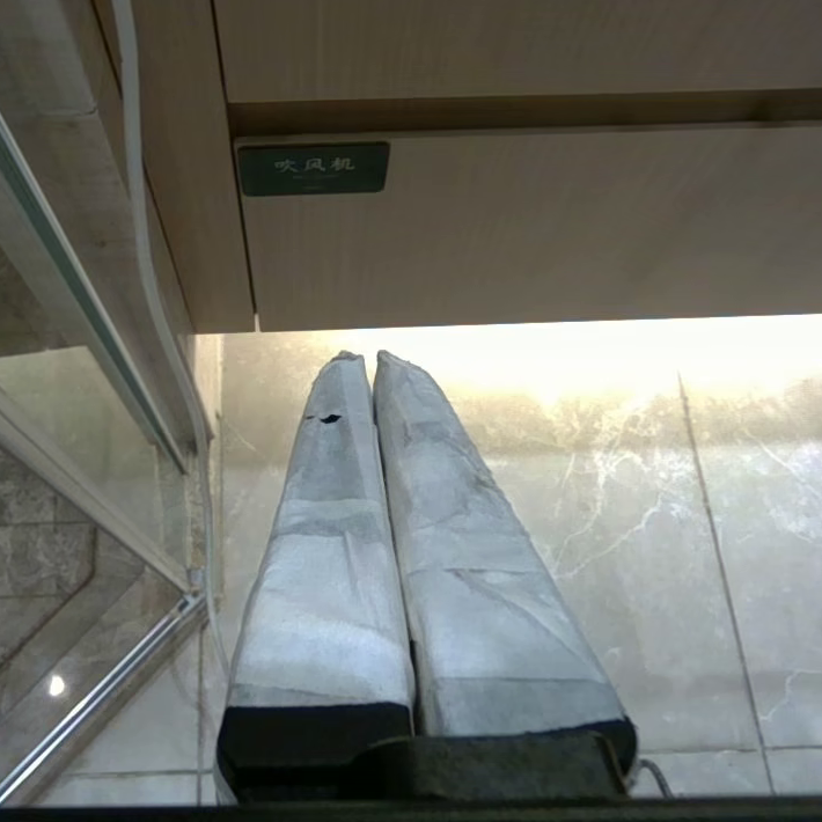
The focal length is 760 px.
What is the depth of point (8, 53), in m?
0.299
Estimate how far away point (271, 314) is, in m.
0.663
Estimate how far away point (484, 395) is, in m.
0.906
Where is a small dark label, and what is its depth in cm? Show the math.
Pixel: (314, 169)
Edges: (238, 172), (387, 166)
Span in pixels = √((387 - 238)² + (172 - 166)²) = 149 px
Real span ≈ 9.2 cm
Depth = focal length × real span / span in pixels = 760 × 9.2 / 149 = 46.9 cm
